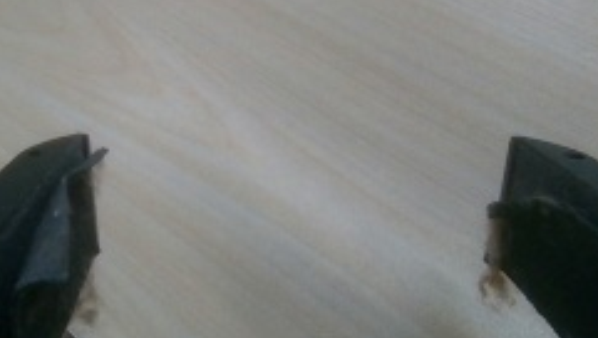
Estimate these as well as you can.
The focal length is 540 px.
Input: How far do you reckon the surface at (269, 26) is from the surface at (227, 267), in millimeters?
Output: About 75 mm
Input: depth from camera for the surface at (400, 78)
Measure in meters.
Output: About 0.152 m
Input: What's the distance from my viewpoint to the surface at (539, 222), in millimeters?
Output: About 84 mm
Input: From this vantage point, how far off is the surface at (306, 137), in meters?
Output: About 0.147 m
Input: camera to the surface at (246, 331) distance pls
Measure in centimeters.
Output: About 12.7 cm
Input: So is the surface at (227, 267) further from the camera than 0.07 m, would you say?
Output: Yes
